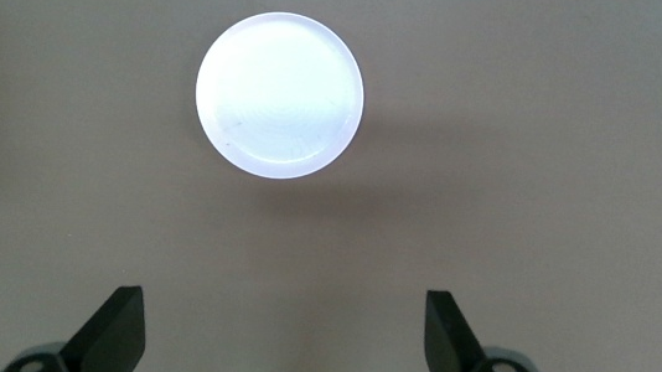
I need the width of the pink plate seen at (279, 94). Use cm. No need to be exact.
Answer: 19 cm
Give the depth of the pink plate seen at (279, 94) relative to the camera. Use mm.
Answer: 543 mm
